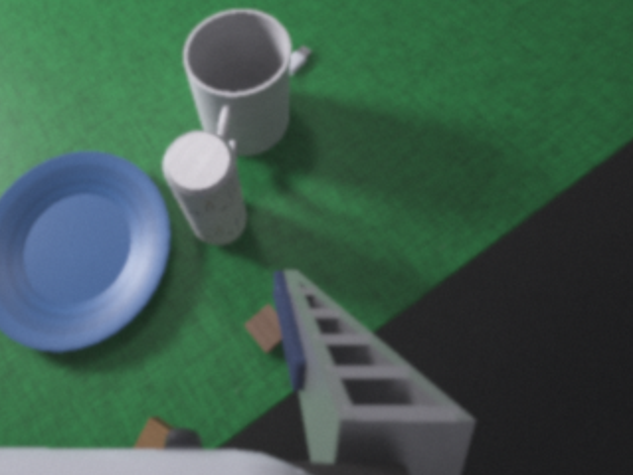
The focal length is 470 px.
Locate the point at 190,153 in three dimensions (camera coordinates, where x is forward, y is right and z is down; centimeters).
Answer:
(32.3, -9.3, -6.0)

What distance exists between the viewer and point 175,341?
41.6 centimetres

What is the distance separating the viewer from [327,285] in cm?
44.3

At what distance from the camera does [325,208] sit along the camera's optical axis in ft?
1.518

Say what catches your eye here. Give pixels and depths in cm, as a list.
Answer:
- can (206, 185): 31.7 cm
- USB stick (299, 58): 50.0 cm
- block (266, 329): 40.1 cm
- mug (238, 66): 46.4 cm
- plate (72, 250): 42.3 cm

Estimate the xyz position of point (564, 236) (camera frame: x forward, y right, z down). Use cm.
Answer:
(144.2, 59.8, -2.4)

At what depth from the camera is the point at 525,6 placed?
1.796 feet

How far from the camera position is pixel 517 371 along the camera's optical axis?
1.335 metres

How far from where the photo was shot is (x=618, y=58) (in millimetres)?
534

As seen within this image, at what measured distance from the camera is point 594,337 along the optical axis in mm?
1375

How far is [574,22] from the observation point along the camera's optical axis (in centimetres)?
54.4
